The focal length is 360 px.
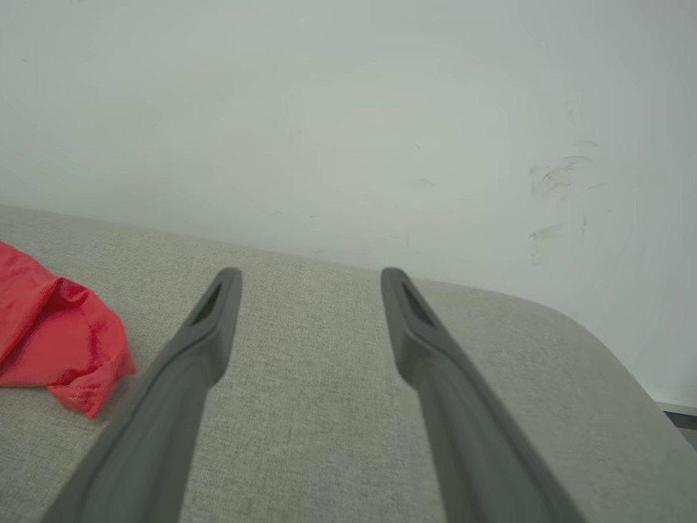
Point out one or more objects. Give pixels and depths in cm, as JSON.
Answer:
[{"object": "white wall", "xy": [308, 110], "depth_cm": 51.9}]

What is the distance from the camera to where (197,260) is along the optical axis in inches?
14.47

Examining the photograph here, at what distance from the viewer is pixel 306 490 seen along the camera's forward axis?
19.3 cm

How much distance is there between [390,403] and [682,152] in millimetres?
587

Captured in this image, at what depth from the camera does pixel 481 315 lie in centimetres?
39.5

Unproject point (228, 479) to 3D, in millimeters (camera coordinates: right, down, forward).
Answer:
(-65, 119, 186)

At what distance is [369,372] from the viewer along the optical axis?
27.8 cm

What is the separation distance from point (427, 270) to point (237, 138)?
387mm

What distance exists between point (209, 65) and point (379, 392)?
1.631ft

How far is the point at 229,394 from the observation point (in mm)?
229

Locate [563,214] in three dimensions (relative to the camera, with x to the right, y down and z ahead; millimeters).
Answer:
(333, -73, 587)

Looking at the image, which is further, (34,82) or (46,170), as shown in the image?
(46,170)

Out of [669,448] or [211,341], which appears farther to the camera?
[669,448]

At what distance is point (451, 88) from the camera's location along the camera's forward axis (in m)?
0.506

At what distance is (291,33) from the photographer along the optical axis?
0.474 meters

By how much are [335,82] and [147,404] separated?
0.523 m

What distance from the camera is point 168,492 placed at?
57 mm
